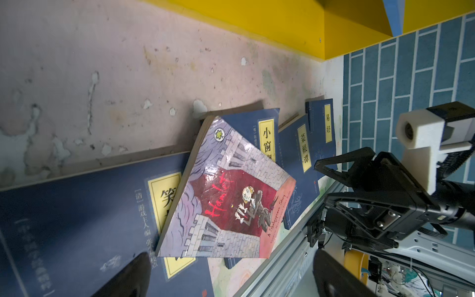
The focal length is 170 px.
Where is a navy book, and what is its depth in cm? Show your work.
Pixel: (297, 161)
Edge pixels: (296, 117), (301, 213)
Span in the image = √((301 − 296)² + (213 − 117)²) = 96 px
Physical span ≈ 19.2 cm
Distance from the camera = focal length × physical span / span in the image = 170 × 19.2 / 96 = 34.0 cm
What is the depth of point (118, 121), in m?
0.133
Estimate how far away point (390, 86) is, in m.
0.556
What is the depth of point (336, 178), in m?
0.257
